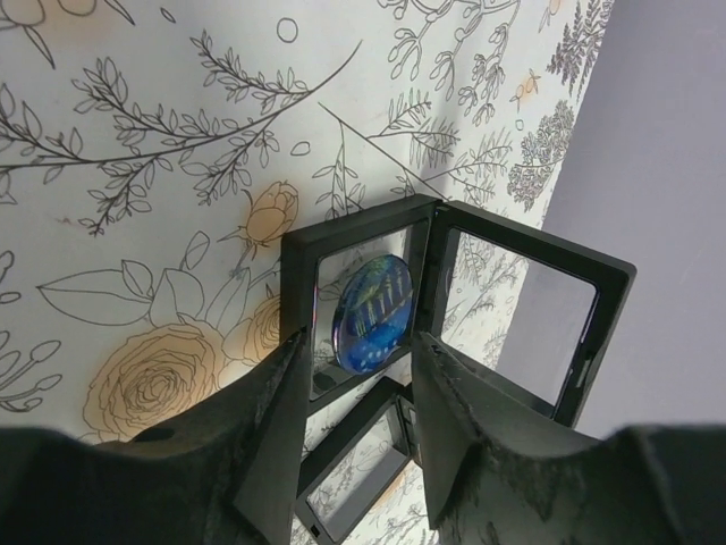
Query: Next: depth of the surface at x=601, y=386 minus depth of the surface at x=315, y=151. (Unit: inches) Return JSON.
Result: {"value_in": 7.1}
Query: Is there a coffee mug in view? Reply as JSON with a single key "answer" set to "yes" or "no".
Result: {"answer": "no"}
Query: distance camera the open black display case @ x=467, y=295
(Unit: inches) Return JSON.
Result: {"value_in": 10.3}
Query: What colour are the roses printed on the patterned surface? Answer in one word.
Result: Orange
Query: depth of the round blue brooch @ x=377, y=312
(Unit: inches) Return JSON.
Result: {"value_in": 6.7}
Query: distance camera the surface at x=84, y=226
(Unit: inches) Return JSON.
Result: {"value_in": 4.1}
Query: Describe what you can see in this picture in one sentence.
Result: Two dark gripper fingers are close to an open black frame holding a shiny round blue object, with another black frame beside it, on a white surface printed with leaves and flowers.
